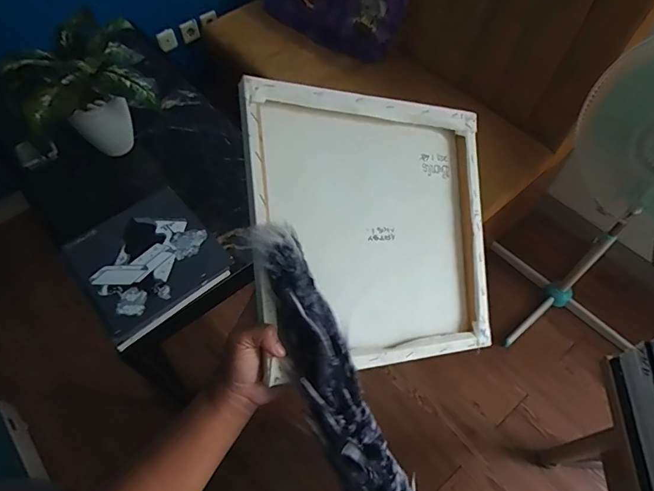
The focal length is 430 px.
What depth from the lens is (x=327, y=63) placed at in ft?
5.595

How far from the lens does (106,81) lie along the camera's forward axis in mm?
1091

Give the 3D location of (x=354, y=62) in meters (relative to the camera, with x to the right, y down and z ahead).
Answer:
(0.107, -0.697, 1.688)

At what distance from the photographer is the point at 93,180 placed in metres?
1.333

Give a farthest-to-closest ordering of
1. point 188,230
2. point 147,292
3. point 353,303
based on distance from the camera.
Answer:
point 188,230 → point 147,292 → point 353,303

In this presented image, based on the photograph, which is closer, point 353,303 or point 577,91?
point 353,303

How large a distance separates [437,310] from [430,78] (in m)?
1.299

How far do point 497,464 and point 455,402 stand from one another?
8.59 inches

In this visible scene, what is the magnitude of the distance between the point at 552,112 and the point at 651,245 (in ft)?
1.623

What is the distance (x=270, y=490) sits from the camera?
1311 millimetres

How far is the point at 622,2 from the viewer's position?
3.747ft

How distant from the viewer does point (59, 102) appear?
103.3 centimetres

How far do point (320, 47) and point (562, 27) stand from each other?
84.5cm

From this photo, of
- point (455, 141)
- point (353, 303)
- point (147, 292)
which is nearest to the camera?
point (353, 303)

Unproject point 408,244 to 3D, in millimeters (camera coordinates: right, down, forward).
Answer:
(99, 0, 521)

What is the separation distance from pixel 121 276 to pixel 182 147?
0.613 meters

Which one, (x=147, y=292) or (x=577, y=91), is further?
(x=577, y=91)

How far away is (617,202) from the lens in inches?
49.15

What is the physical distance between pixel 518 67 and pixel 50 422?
2.018 metres

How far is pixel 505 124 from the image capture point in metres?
1.509

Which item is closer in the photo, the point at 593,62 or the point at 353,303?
the point at 353,303

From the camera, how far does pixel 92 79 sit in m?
1.078

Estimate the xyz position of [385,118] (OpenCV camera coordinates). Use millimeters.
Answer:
(67, -145, 504)
